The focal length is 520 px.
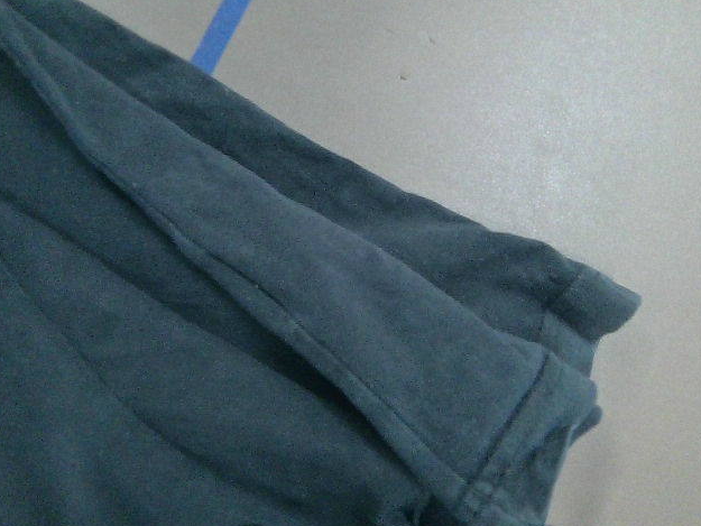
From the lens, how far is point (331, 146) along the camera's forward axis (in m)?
0.201

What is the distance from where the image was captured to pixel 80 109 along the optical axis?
6.86 inches

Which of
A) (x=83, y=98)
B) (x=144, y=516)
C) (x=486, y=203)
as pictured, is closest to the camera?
(x=144, y=516)

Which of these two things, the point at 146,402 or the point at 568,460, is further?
the point at 568,460

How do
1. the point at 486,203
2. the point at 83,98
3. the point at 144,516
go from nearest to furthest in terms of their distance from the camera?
1. the point at 144,516
2. the point at 83,98
3. the point at 486,203

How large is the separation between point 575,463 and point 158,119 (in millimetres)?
195

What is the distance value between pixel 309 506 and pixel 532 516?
0.067m

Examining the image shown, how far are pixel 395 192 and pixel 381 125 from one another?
0.097 ft

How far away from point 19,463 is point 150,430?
38 mm

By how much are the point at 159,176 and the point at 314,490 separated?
4.41 inches

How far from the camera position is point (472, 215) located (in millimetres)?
203

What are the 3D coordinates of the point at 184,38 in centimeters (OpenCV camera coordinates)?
(-6.4, -8.7, 20.0)

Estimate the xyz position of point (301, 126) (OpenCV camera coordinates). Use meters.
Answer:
(-0.019, -0.053, 0.201)

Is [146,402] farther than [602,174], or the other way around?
[602,174]

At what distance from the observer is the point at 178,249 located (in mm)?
170

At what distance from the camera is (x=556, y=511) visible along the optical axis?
18.7 centimetres

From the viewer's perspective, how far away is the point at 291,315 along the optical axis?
0.160 metres

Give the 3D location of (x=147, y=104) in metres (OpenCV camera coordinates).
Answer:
(-0.074, -0.058, 0.189)

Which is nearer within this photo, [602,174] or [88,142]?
[88,142]

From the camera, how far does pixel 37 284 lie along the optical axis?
0.164m

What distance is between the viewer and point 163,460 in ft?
0.519

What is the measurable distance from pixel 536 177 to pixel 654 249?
0.183ft

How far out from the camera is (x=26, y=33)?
0.177m
